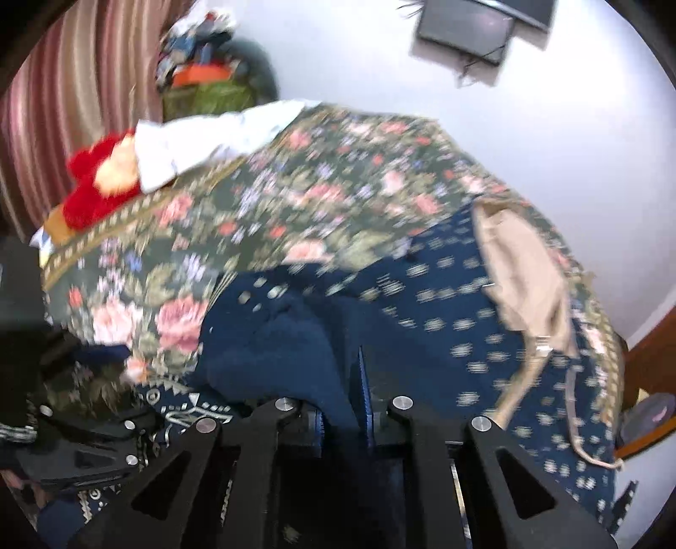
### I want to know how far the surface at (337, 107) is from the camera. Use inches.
Around 22 in.

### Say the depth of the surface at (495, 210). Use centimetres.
Somewhere near 32 cm.

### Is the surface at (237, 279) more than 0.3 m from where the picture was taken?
no

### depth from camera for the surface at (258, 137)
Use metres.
The surface at (258, 137) sits about 0.46 m away.

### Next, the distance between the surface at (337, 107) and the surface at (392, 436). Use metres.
0.70 m

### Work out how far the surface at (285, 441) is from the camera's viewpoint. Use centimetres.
Estimated at 7 cm.

